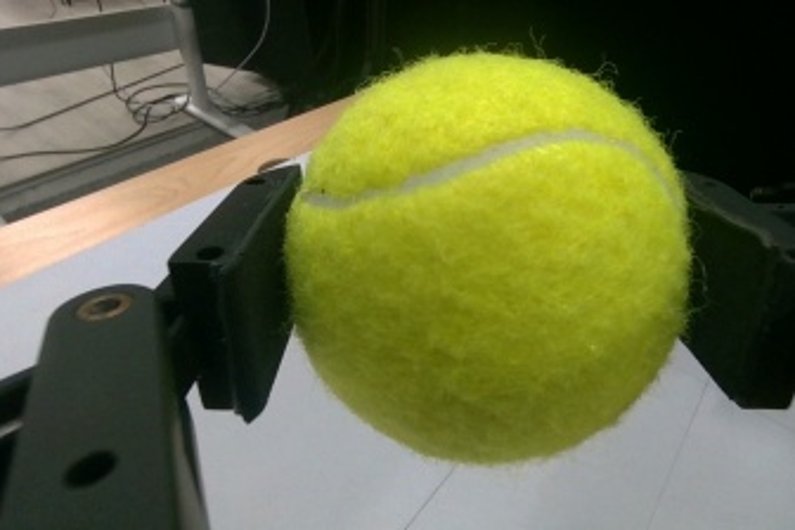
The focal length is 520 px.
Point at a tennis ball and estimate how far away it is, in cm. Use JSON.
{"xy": [488, 249], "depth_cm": 7.1}
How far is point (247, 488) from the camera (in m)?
0.245
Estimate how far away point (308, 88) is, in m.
1.939
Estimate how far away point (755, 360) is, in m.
0.083
